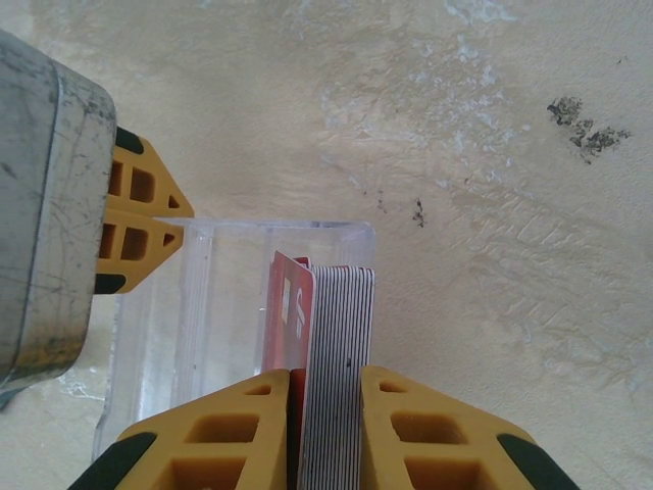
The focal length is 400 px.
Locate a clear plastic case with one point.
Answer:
(205,307)

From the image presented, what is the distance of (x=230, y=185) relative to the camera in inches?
7.69

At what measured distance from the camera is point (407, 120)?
179 millimetres

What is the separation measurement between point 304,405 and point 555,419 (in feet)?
0.405

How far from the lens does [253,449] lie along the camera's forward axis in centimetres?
6.0

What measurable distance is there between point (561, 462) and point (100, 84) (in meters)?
0.282

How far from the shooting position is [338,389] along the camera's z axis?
8.6 cm

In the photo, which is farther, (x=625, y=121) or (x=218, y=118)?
(x=218, y=118)

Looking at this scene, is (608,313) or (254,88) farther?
(254,88)

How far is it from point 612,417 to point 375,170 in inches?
5.28

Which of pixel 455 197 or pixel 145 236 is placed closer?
pixel 145 236

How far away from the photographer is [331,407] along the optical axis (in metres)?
0.085

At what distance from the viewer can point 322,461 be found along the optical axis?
0.085 meters

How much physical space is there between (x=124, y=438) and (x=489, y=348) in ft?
0.463

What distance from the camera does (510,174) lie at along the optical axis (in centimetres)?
16.8

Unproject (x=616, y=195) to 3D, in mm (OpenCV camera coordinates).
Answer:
(116, -19, 158)

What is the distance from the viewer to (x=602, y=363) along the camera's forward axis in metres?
0.154

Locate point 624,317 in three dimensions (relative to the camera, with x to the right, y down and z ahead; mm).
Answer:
(116, 29, 154)
